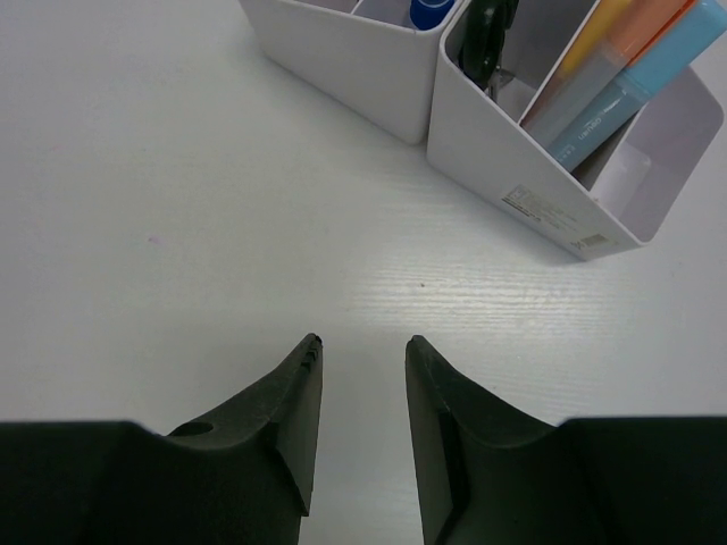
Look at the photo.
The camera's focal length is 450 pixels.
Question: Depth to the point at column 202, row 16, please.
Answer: Close to 0.346 m.

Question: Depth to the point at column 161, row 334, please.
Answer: Close to 0.320 m.

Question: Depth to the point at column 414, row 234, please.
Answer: Close to 0.319 m.

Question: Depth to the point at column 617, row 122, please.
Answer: Close to 0.232 m.

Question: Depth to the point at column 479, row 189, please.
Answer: Close to 0.304 m.

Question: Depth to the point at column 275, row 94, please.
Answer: Close to 0.336 m.

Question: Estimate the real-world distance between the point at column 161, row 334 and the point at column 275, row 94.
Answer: It's about 0.196 m.

